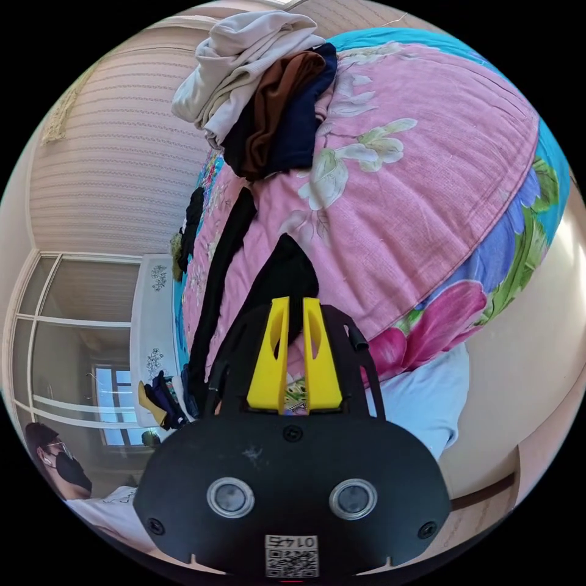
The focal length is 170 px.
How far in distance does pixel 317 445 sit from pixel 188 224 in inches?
50.05

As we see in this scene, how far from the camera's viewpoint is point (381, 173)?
0.12 m

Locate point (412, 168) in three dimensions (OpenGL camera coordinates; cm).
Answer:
(10.3, 11.3, -10.1)

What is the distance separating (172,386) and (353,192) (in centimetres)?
125.4

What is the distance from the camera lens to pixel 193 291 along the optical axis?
76.2 centimetres

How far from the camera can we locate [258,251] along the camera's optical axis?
27.0 centimetres

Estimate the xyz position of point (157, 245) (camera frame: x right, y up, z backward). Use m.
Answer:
(-1.686, 0.664, -1.670)

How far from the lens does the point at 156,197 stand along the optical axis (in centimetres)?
125.0

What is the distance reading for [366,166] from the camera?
0.13 m

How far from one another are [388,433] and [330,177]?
220 millimetres

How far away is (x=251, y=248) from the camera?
28.5cm

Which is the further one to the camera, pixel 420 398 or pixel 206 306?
pixel 206 306

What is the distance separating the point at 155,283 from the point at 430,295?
2.19 meters

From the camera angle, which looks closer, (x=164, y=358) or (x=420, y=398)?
(x=420, y=398)

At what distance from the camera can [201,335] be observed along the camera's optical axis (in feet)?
1.81

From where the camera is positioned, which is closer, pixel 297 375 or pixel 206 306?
pixel 297 375

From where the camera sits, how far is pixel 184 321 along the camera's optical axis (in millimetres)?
991

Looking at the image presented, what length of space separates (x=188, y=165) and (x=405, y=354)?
2.06m

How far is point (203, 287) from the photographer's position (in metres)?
0.63

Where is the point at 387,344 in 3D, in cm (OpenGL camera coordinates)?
(9.4, -4.6, -15.2)

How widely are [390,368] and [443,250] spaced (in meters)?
0.14

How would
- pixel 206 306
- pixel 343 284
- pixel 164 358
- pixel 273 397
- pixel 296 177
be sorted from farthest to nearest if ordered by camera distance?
pixel 164 358 → pixel 206 306 → pixel 296 177 → pixel 343 284 → pixel 273 397

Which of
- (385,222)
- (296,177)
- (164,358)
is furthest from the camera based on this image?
(164,358)
